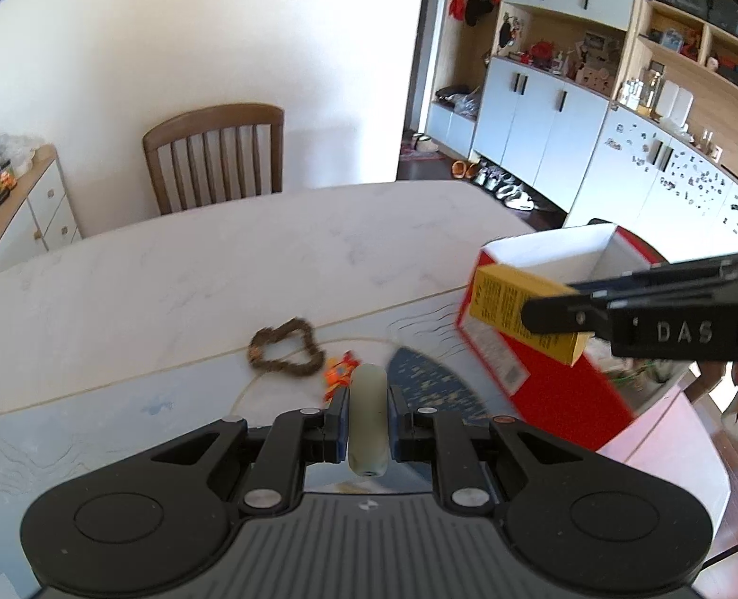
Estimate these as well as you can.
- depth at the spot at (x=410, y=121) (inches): 117.7
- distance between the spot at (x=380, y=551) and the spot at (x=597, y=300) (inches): 4.9
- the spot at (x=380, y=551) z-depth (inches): 1.8
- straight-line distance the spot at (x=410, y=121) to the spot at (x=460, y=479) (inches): 134.0
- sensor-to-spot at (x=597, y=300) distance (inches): 4.8
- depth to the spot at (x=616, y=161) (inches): 59.8
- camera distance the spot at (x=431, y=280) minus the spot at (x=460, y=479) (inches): 15.1
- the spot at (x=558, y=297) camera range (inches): 5.8
